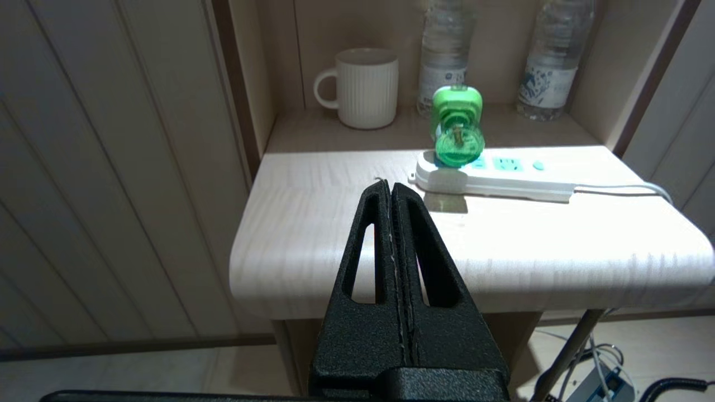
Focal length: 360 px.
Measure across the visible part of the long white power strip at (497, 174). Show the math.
Physical size ≈ 27.4 cm
Edge pixels: (411, 174), (634, 174)
Size in the image = 634 − 411 = 223 px
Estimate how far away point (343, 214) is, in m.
0.389
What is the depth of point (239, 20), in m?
0.408
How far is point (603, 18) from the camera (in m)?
0.478
